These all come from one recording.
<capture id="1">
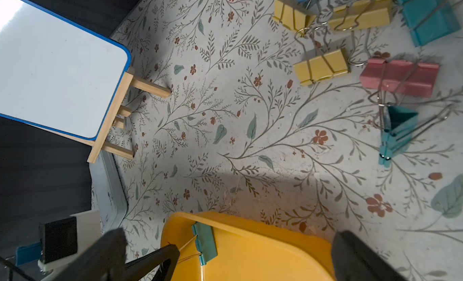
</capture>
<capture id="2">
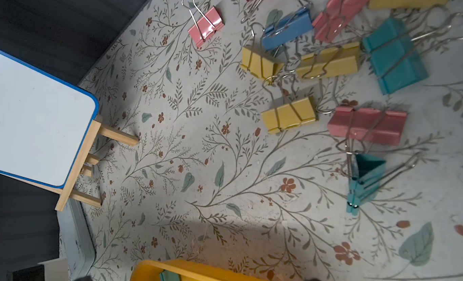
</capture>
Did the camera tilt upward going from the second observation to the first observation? no
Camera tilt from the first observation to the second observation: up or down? up
